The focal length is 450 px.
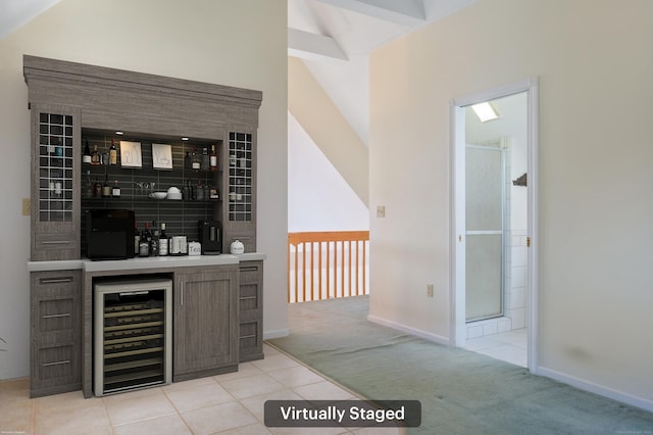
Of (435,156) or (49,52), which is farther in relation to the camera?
(435,156)

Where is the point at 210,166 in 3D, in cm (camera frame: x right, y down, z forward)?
(-99, -43, 387)

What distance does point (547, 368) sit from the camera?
3.33 metres

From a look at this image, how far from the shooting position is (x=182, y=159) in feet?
12.8

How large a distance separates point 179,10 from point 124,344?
109 inches

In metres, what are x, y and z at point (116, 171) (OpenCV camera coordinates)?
(-1.69, -0.37, 3.64)

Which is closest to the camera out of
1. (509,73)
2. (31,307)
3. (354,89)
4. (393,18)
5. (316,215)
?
(31,307)

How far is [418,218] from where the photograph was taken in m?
4.47

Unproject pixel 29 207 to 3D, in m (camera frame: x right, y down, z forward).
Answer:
(-2.19, -0.07, 3.34)

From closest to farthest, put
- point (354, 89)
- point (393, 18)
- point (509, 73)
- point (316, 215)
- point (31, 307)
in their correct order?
point (31, 307)
point (509, 73)
point (393, 18)
point (354, 89)
point (316, 215)

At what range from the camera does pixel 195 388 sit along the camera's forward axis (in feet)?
10.3

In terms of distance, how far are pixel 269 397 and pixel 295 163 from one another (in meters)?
4.87

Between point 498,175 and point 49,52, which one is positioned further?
point 498,175

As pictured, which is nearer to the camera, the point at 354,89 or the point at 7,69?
the point at 7,69

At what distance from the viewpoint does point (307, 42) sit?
17.9ft

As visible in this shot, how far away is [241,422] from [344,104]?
17.0 feet

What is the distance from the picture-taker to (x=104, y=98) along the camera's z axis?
3.27m

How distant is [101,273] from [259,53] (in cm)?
249

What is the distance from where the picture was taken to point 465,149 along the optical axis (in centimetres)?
455

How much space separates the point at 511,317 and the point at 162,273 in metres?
3.54

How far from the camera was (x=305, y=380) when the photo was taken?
10.8 feet

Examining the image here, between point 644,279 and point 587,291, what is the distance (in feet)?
1.20

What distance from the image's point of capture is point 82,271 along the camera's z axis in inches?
122
